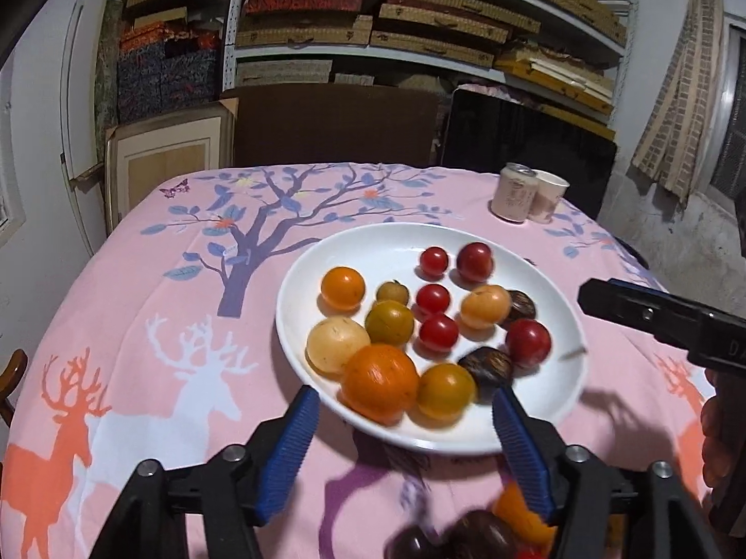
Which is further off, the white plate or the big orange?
white plate
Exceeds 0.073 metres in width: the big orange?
no
